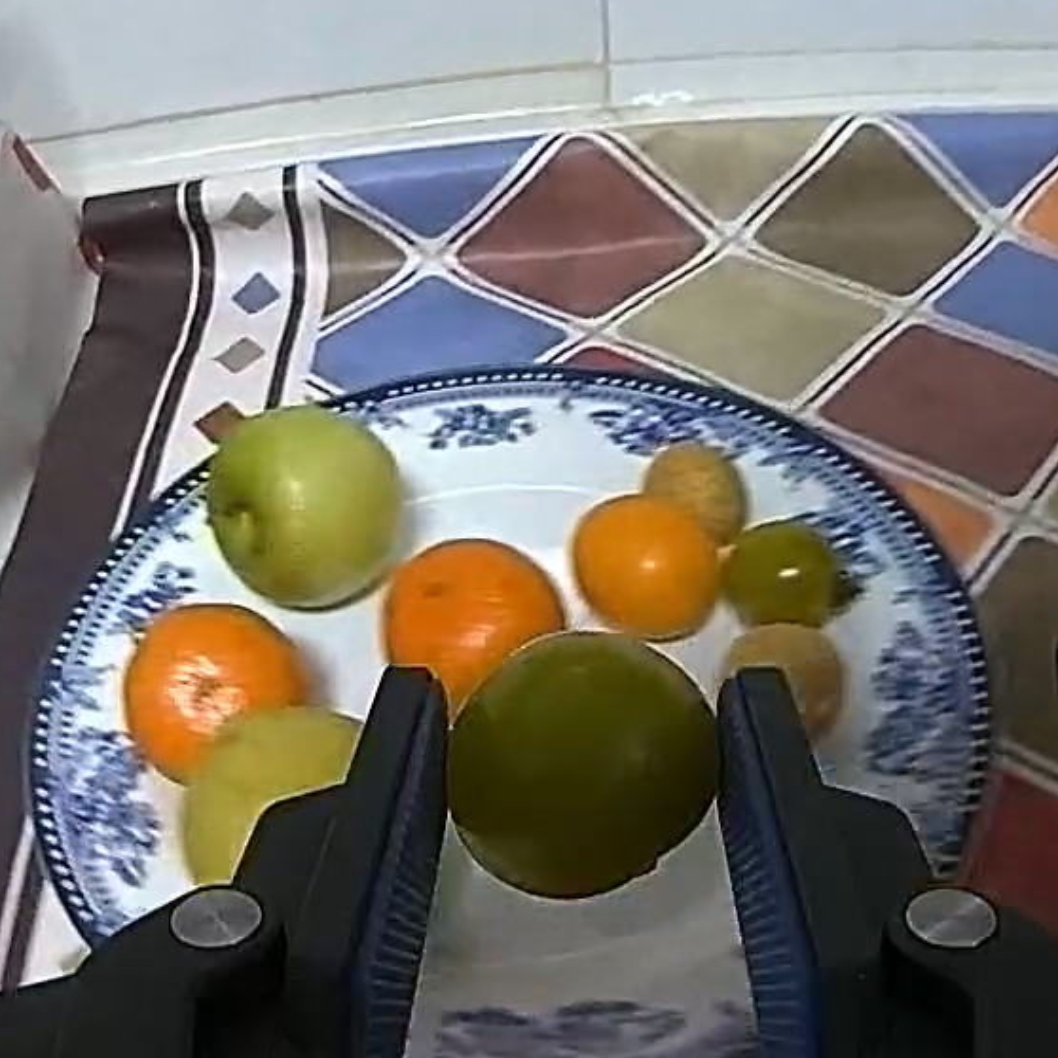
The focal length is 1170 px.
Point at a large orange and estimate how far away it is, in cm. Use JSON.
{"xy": [473, 601], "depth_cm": 24.2}
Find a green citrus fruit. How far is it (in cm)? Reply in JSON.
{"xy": [588, 755], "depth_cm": 11.0}
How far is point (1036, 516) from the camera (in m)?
0.31
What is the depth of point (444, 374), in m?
0.35
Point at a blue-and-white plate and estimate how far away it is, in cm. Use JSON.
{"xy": [588, 1011], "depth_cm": 19.2}
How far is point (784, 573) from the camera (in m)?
0.26
